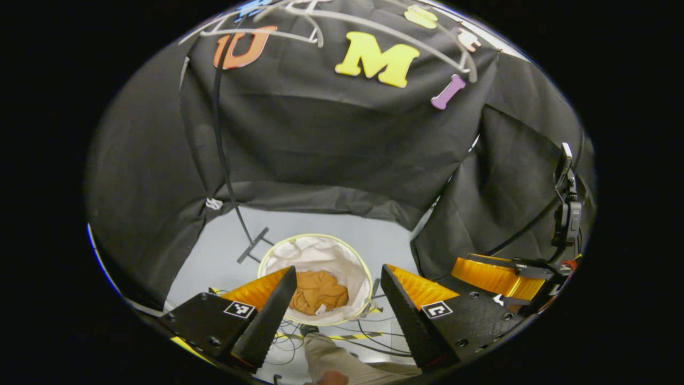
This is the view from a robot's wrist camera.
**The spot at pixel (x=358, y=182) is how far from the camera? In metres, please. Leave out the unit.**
1.033

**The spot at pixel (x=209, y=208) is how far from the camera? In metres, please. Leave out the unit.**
0.974

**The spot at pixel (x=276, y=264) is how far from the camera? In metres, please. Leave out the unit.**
0.561

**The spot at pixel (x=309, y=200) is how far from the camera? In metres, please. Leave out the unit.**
1.141

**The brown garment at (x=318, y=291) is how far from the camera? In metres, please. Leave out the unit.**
0.703

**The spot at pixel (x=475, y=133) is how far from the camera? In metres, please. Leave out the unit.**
0.685

